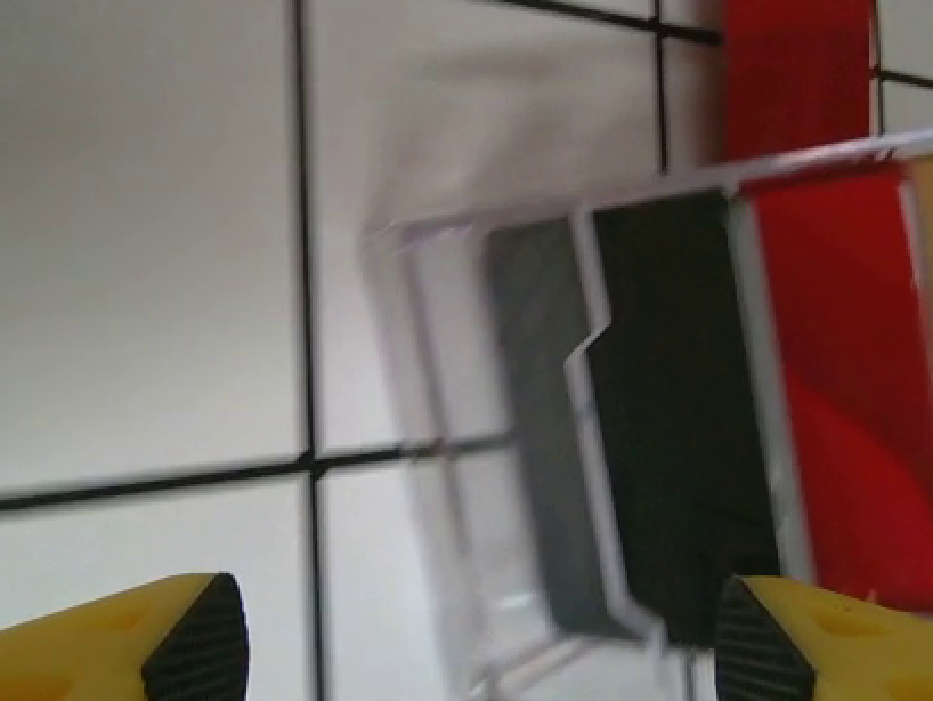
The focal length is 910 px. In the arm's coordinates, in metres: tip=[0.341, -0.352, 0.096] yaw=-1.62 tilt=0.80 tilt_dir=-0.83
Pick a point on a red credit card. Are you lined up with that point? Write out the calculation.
Red credit card: at (849, 316)
Where the gripper would land if lowered straight down: (204, 506)
Gap right in the picture ≈ 0.108 m
Gap up in the picture ≈ 0.035 m
Picture right, in the arm's axes = (cos(yaw), sin(yaw)) = (cos(-1.62), sin(-1.62)) = (-0.049, -0.999)
Picture up, in the arm's axes = (-sin(yaw), cos(yaw)) = (0.999, -0.049)
Move = gap right * picture right + gap up * picture up = 0.108 * (-0.049, -0.999) + 0.035 * (0.999, -0.049) = (0.030, -0.110) m
Goal = tip + move = (0.341, -0.352) + (0.030, -0.110) = (0.371, -0.462) m
Length of the move = sqrt(0.030^2 + (-0.110)^2) = 0.114 m
Lined up (within 0.02 m)? 0.114 >= 0.02, so no
